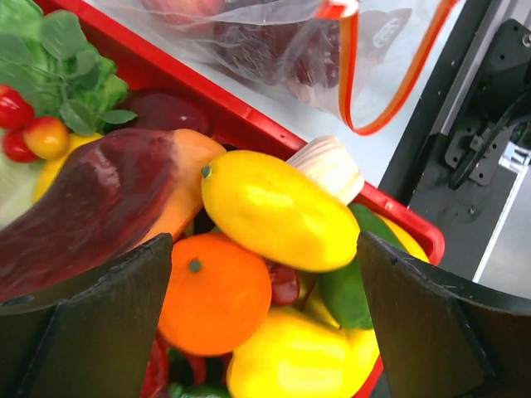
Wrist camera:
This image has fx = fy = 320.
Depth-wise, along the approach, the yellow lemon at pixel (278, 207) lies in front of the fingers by 2.1 centimetres.
